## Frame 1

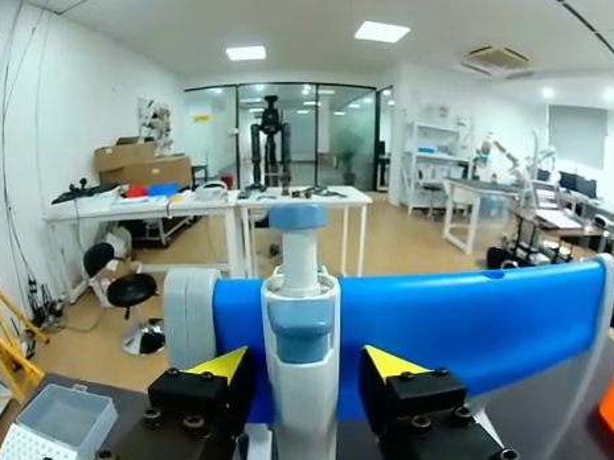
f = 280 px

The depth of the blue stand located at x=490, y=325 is 0.11 meters.
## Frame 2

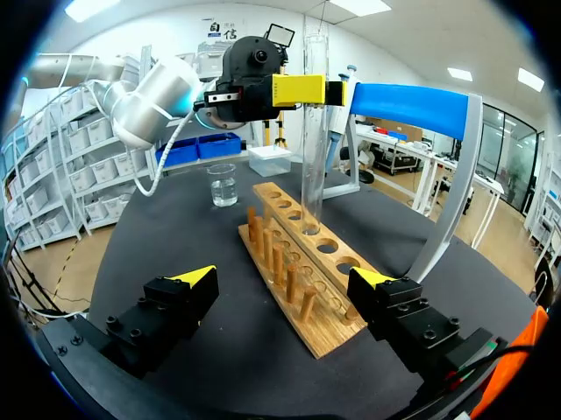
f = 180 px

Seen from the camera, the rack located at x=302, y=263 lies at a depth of 0.24 meters.
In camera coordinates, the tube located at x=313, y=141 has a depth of 0.14 meters.
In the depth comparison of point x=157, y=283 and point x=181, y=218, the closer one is point x=157, y=283.
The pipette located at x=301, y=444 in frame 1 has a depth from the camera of 0.08 meters.
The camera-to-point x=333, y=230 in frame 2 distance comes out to 0.33 meters.
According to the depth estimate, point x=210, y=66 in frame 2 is 1.26 meters from the camera.
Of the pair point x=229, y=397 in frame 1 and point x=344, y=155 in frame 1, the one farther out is point x=344, y=155 in frame 1.
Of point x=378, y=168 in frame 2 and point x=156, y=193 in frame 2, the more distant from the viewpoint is point x=378, y=168 in frame 2.
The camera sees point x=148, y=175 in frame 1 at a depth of 2.53 meters.
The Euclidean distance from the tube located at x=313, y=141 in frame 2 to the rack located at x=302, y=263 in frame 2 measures 0.16 meters.
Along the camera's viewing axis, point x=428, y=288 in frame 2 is 0.19 meters out.
